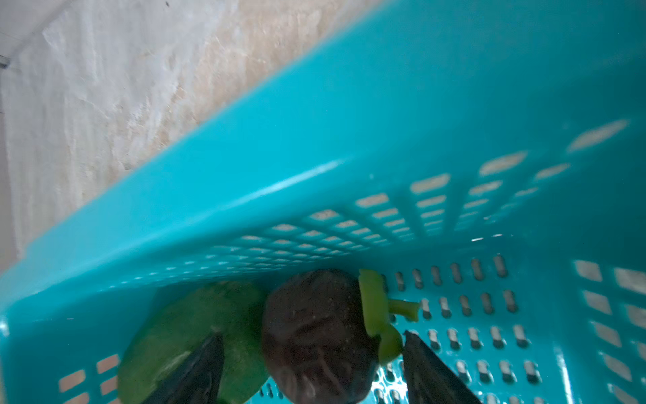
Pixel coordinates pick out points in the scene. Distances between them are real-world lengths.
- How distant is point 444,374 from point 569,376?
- 71mm.
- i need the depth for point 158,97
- 212mm.
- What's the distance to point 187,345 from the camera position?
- 114mm.
